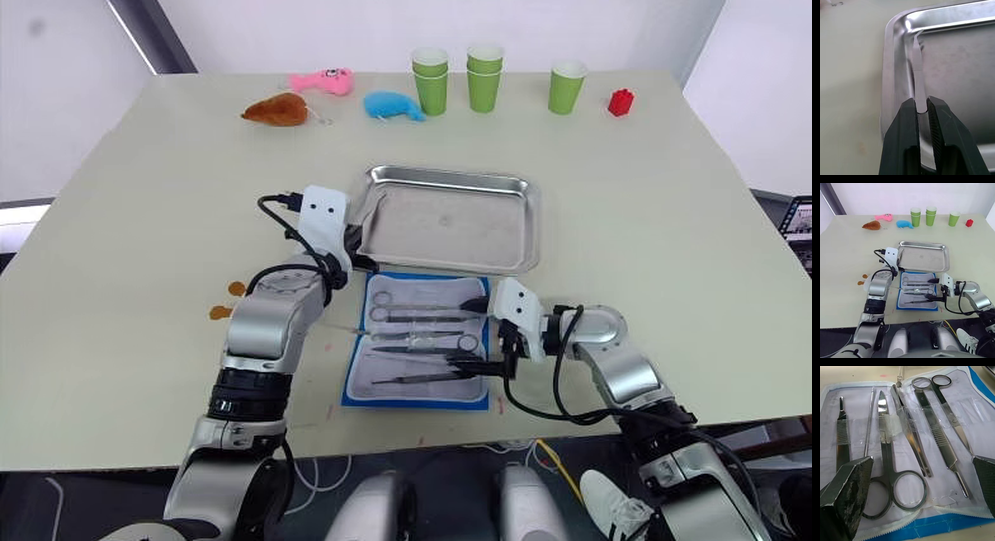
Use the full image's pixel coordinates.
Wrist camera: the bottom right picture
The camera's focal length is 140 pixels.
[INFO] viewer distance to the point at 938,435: 11.9 cm
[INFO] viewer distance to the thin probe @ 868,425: 12.9 cm
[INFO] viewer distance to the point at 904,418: 12.9 cm
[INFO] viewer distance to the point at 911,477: 10.2 cm
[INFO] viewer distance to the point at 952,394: 15.5 cm
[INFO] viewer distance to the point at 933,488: 9.7 cm
